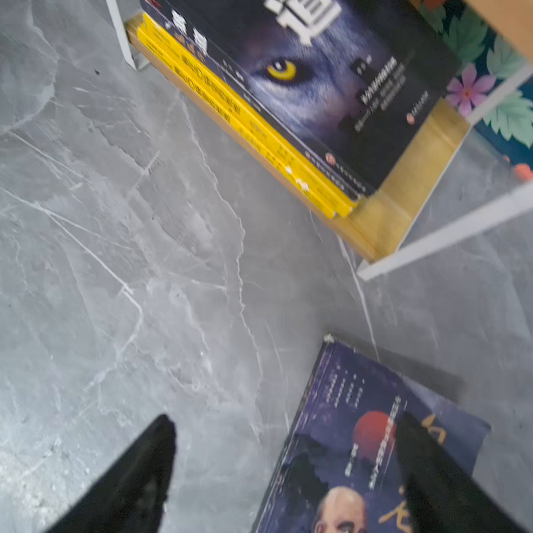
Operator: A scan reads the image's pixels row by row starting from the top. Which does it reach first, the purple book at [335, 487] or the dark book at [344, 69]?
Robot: The dark book
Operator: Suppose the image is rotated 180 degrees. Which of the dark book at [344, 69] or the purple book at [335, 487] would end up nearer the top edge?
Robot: The purple book
